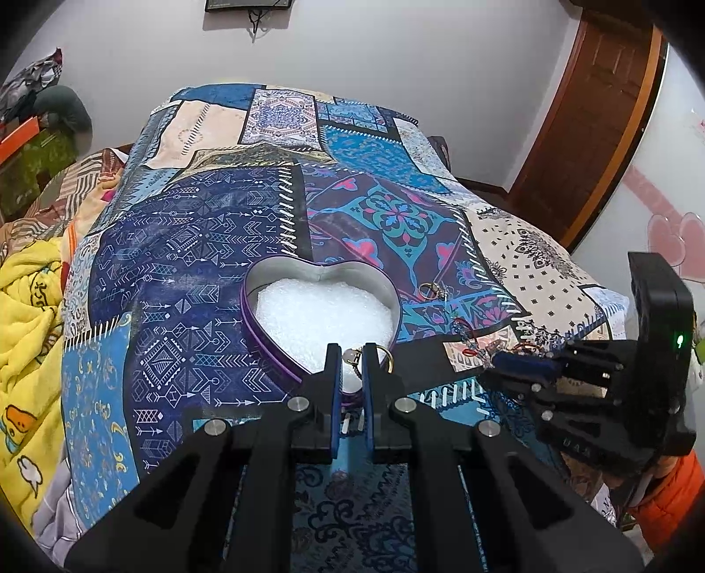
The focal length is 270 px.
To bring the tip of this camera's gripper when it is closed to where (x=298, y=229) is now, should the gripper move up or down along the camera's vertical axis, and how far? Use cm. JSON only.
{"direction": "up", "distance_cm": 8.4}

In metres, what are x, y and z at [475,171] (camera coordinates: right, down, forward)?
(0.948, -0.881, 1.824)

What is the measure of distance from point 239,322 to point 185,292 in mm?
49

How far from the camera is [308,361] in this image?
0.462 feet

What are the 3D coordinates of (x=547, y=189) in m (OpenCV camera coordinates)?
(1.440, -0.706, 1.548)

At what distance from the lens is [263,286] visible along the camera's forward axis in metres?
0.166

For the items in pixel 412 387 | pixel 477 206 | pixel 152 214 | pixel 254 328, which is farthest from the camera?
pixel 477 206

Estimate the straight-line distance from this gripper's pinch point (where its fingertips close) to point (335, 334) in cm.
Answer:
3.2

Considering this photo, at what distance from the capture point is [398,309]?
0.173 metres

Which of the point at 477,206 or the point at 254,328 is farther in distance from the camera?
the point at 477,206

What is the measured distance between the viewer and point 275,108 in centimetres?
55.3

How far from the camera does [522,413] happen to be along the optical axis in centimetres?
16.8

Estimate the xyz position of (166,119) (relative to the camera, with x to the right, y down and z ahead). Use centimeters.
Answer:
(-39.7, -34.9, 38.9)

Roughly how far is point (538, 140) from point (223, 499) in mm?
2393

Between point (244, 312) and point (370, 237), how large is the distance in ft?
0.476

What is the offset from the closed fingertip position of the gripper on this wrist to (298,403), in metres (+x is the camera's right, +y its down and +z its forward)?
(-0.017, 0.003, -0.052)

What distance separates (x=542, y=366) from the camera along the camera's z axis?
152mm

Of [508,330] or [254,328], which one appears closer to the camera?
[254,328]

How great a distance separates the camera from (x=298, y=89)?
631mm

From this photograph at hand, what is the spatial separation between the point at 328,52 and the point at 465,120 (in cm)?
98.9

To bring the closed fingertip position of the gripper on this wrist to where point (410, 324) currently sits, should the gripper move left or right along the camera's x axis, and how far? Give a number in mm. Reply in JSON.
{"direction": "right", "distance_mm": 45}

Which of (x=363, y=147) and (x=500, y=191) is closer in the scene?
(x=363, y=147)

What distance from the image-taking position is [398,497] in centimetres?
11.2

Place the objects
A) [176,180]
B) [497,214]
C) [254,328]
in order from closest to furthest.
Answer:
[254,328]
[176,180]
[497,214]

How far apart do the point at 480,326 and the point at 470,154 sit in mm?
1905

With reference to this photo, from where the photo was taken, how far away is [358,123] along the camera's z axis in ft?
2.025

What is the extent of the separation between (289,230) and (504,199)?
2325 millimetres
